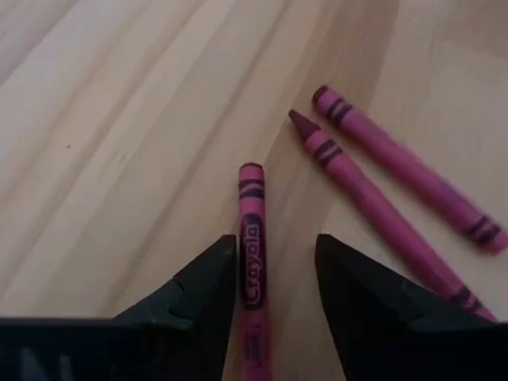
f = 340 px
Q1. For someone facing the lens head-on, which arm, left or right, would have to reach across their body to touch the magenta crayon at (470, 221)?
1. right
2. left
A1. 1

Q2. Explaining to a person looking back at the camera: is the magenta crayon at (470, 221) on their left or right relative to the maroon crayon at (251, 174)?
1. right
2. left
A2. 2

